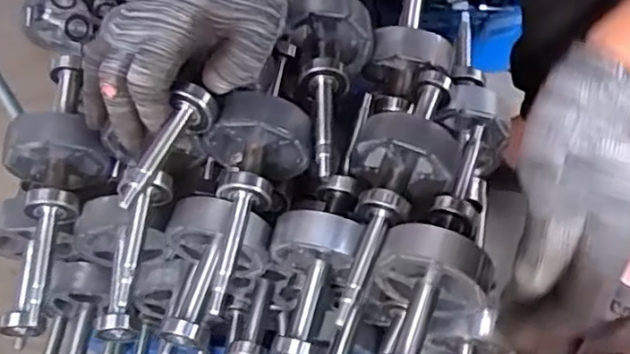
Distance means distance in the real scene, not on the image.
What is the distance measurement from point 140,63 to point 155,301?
0.229 m

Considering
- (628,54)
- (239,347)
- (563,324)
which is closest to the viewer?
(628,54)

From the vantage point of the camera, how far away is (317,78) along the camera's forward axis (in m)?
0.493

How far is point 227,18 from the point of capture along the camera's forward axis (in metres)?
0.410

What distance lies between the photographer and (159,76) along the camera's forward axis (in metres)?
0.410

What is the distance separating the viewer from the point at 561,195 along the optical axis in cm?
33.0

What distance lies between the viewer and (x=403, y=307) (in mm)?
489

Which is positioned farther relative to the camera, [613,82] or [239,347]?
[239,347]

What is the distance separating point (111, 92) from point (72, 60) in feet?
0.417

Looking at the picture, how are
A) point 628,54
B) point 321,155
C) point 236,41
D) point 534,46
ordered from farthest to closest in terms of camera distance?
point 534,46 → point 321,155 → point 236,41 → point 628,54

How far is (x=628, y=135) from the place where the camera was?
0.332 meters

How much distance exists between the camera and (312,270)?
466 millimetres

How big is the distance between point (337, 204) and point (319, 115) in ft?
0.219

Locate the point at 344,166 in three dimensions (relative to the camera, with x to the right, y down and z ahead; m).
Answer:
(0.023, -0.008, 0.503)

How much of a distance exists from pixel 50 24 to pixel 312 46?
0.451 m

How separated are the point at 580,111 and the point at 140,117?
0.272m

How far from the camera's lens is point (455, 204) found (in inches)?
18.27

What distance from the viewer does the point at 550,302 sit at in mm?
366

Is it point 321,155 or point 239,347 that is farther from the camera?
point 239,347

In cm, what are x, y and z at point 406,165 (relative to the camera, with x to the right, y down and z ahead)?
(6.6, -0.8, 46.7)

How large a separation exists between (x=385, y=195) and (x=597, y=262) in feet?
0.487

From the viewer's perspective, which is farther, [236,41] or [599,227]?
[236,41]

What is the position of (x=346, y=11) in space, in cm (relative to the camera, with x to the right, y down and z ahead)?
(2.4, -12.6, 49.7)
